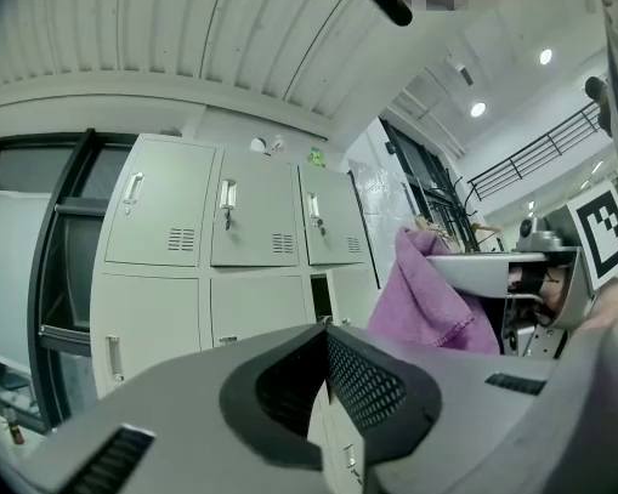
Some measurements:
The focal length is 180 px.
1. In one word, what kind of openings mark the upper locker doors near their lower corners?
Slots
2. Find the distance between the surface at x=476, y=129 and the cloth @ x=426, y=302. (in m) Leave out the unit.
6.6
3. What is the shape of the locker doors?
The locker doors are rectangular.
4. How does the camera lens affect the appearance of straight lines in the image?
The wide-angle lens makes straight lines appear curved, particularly towards the edges.
